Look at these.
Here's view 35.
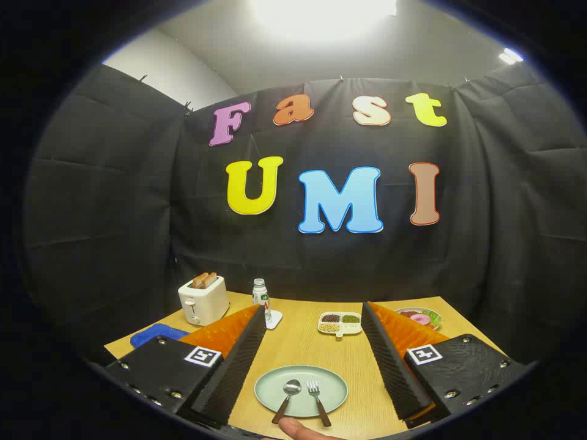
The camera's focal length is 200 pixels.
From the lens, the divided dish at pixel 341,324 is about 0.622 m away.
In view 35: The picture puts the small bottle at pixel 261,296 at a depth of 0.664 m.
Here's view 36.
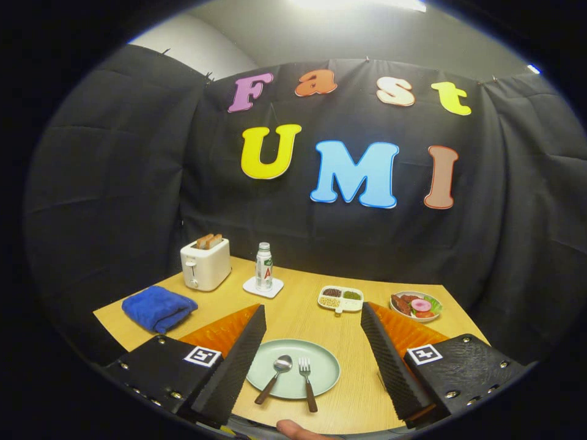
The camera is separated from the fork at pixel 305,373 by 0.311 m.
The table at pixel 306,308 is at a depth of 0.603 m.
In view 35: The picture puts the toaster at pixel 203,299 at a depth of 0.590 m.
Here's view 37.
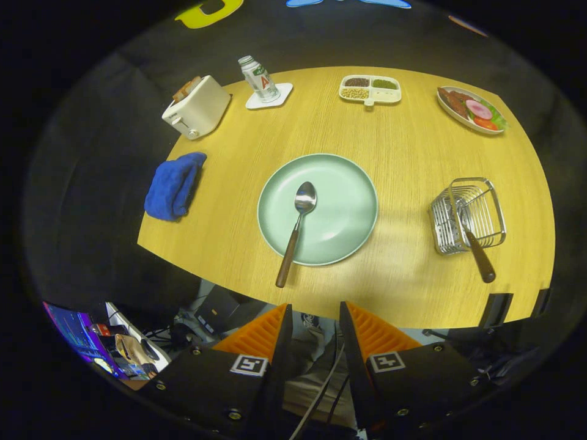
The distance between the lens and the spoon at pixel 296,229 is 0.327 m.
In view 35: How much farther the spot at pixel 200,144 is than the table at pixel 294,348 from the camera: 0.620 m.
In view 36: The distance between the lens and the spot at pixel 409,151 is 0.719 m.
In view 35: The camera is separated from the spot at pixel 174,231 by 1.161 m.
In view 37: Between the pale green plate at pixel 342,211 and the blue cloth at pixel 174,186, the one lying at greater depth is the blue cloth.
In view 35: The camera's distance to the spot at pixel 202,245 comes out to 1.082 m.
